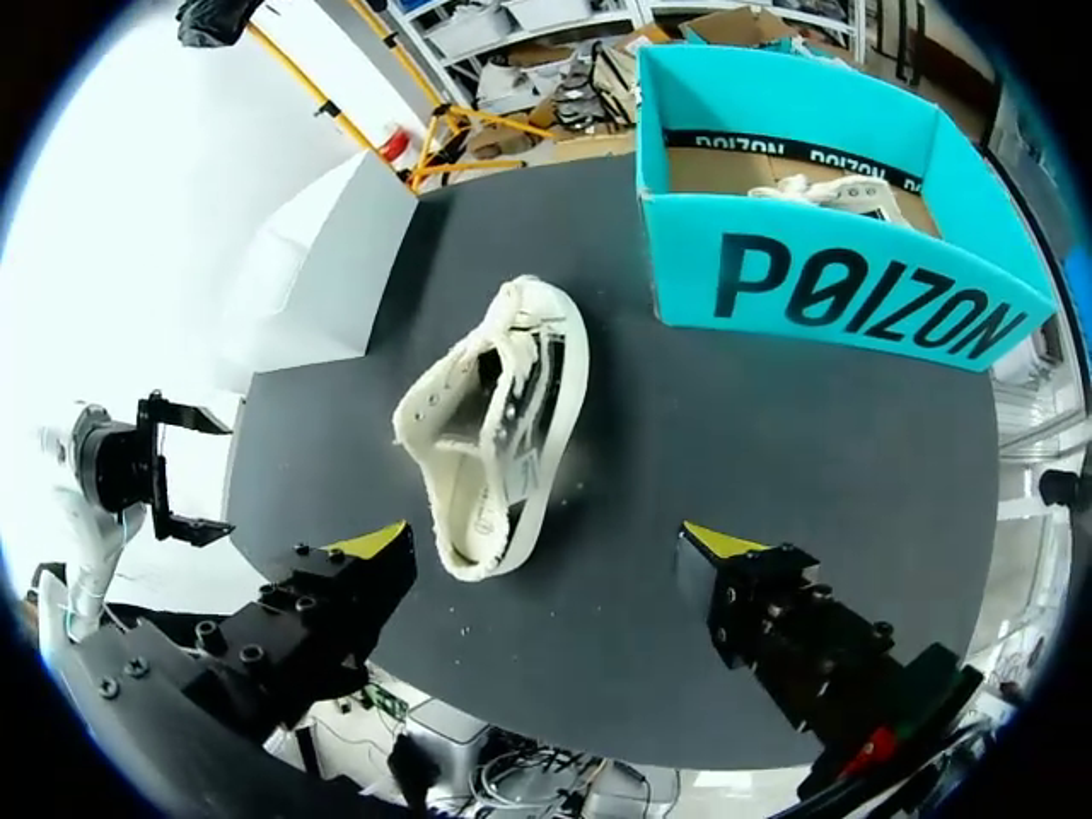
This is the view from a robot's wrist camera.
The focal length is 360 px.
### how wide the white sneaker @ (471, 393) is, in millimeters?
~133 mm

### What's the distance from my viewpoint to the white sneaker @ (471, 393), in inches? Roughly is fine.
~11 in

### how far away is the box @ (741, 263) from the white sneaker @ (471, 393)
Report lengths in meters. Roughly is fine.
~0.22 m

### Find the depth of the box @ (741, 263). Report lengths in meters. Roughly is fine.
~0.19 m

